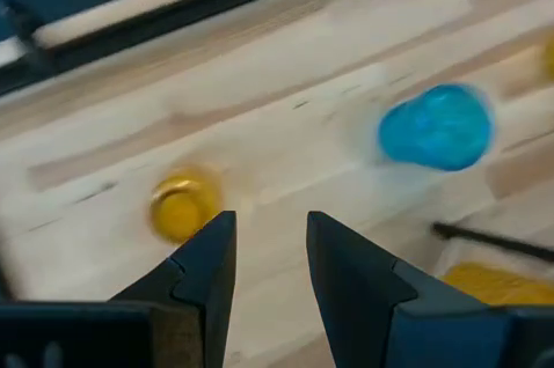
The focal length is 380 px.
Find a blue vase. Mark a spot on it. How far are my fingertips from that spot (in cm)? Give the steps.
Where the fingertips would meet: at (277, 228), depth ~ 11.0 cm
Blue vase: at (437, 126), depth ~ 28.6 cm
Ahead = object depth - fingertip depth = 28.6 - 11.0 = 17.6 cm
Right of the fingertips ~ 13.9 cm
Down from the fingertips ~ -4.7 cm
Straight-line distance = sqrt(ahead**2 + right**2 + down**2) = sqrt(17.6**2 + 13.9**2 + (-4.7)**2) = 22.9 cm
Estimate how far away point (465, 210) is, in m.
0.38
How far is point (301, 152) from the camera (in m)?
0.37
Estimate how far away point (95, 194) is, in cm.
34.9
